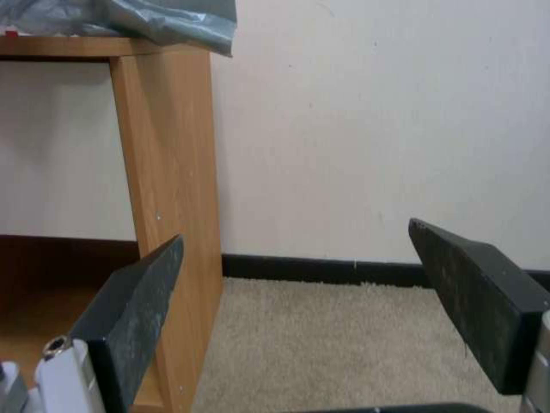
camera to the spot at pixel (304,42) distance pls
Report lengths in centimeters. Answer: ~60.2 centimeters.
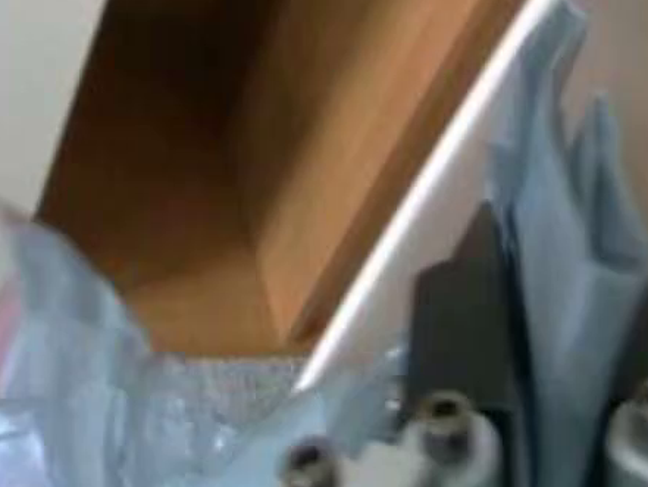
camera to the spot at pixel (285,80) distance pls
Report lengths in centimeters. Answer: ~64.1 centimeters.
